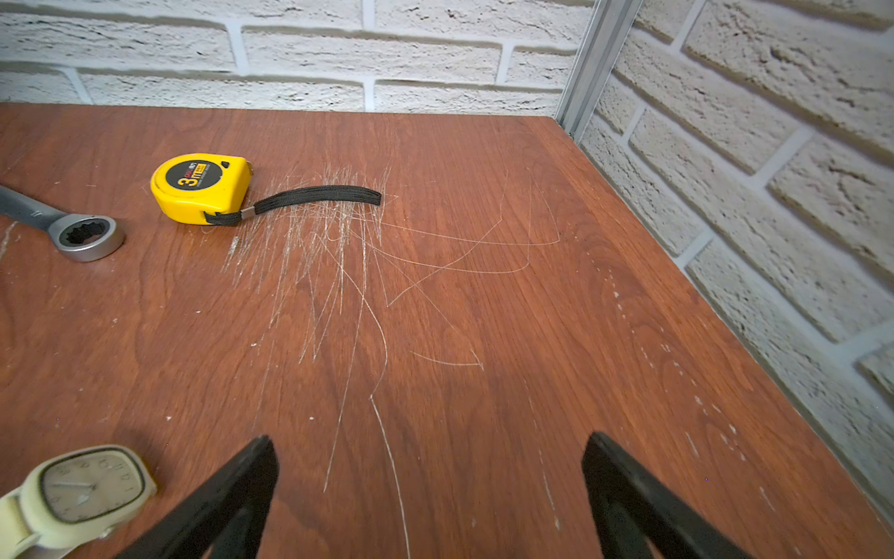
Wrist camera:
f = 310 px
To line the hand up with the watch, how far left or right, and how far up or down? A rough figure will do.
5in left; 1in down.
Would the gripper still be short of the yellow tape measure @ x=200, y=183 after advancing 10in in the direction it points? (Y/N)
N.
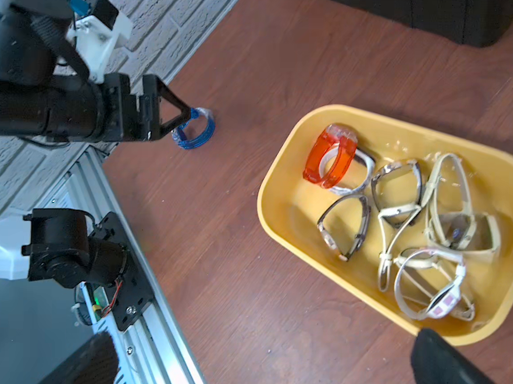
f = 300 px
Would the gripper still be short of the storage box @ x=508, y=192 after advancing 10in in the direction it points? (Y/N)
N.
